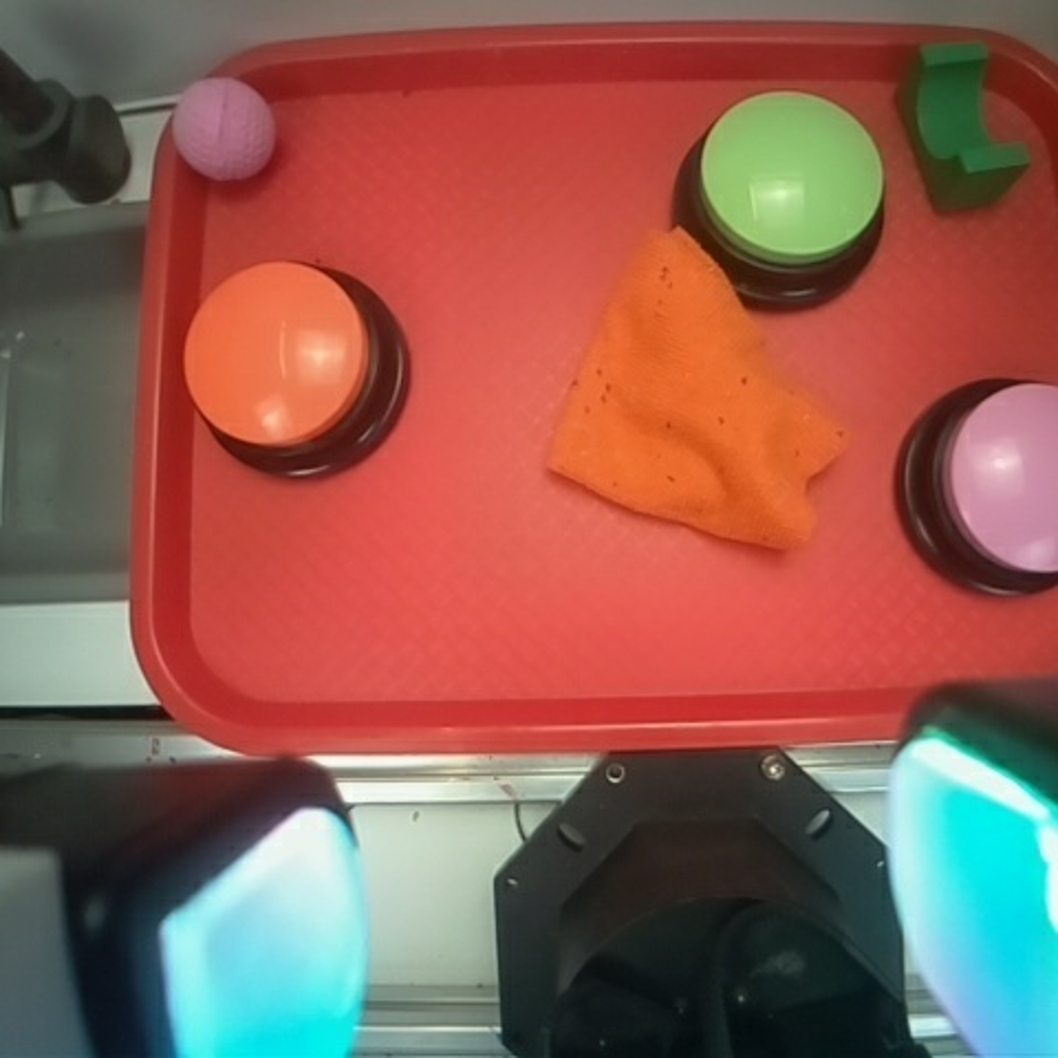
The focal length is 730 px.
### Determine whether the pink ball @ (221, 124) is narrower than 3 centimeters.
no

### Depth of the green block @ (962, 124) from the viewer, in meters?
about 0.292 meters

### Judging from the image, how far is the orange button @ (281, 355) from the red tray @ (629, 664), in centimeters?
about 17.1 centimeters

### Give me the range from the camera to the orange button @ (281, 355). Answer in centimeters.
about 25.4 centimeters

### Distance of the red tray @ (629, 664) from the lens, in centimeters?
about 28.5 centimeters

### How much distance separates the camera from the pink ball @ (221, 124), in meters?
about 0.271 meters

